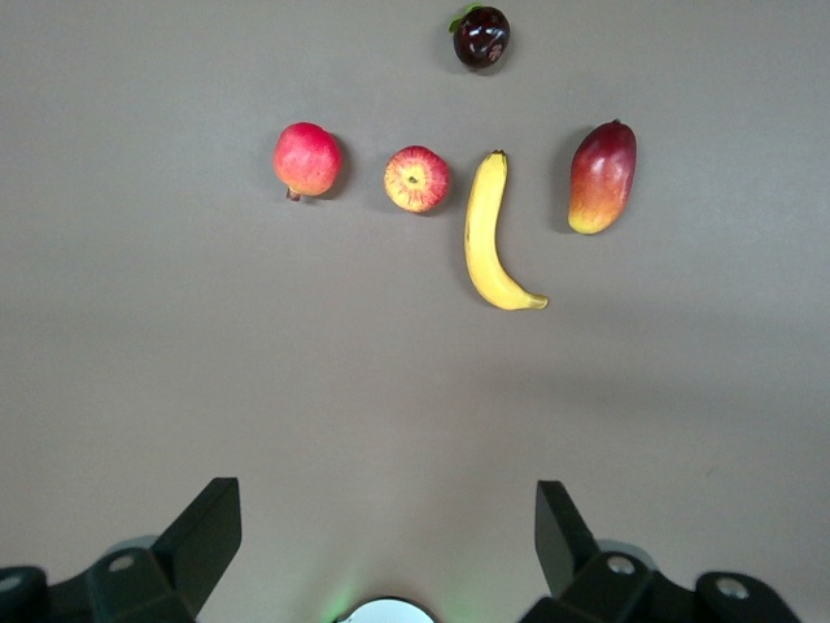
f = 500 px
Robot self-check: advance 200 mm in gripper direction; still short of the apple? yes
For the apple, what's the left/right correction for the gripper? 7 mm to the right
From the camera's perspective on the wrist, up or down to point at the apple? up
